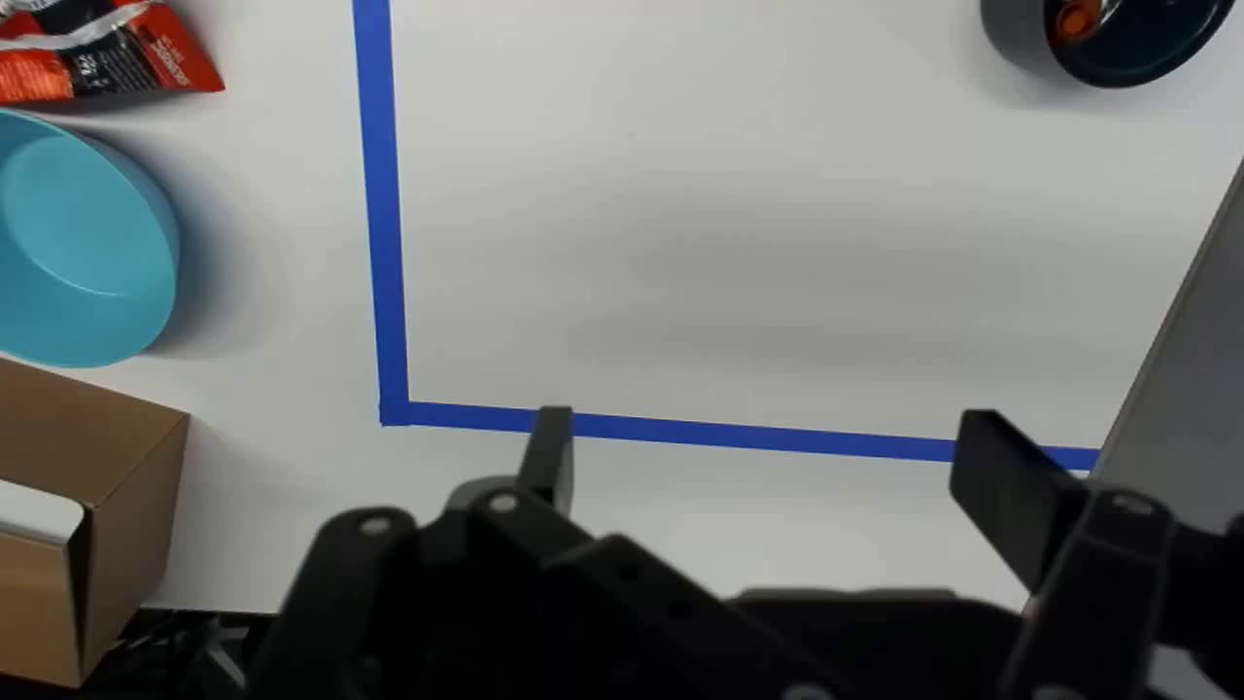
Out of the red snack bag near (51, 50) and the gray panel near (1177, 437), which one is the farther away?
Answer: Comparing the red snack bag near (51, 50) with the gray panel near (1177, 437), the object at greater depth is the gray panel.
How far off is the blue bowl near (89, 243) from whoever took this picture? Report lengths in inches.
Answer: The distance between the lens and the blue bowl near (89, 243) is 20 inches.
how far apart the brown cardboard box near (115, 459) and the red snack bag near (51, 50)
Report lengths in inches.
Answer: The distance of the brown cardboard box near (115, 459) from the red snack bag near (51, 50) is about 11 inches.
